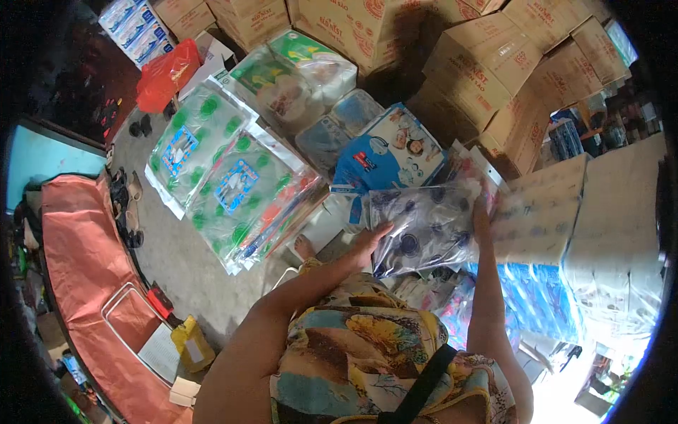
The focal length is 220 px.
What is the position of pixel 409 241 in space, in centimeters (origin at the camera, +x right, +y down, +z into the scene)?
(16.8, 7.1, 49.9)

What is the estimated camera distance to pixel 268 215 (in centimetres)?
47.9

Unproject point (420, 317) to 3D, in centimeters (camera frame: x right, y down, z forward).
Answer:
(11.0, 14.4, 25.8)

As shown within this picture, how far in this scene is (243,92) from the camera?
79.8 centimetres

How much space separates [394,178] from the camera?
542 mm

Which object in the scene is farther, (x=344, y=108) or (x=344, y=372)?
(x=344, y=108)

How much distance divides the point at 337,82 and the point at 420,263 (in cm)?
74.7

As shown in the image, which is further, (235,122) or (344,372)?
(235,122)

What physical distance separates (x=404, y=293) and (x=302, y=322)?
1.003m

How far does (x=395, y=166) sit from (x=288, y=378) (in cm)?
51.2

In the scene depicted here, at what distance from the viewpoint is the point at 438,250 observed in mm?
504

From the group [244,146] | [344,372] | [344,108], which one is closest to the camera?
[344,372]

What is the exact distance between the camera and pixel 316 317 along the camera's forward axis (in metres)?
0.257

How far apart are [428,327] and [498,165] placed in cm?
78.0

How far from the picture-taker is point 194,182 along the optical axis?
0.457 meters

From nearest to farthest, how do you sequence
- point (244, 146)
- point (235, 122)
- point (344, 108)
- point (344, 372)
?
point (344, 372) → point (235, 122) → point (244, 146) → point (344, 108)

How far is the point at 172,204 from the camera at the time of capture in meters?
0.460

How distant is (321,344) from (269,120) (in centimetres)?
80.2

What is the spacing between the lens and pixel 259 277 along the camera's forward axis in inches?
48.07

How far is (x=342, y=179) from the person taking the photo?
0.572 m

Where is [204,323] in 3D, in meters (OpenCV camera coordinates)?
(-0.965, 0.797, 1.186)

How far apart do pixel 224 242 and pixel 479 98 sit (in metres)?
0.844
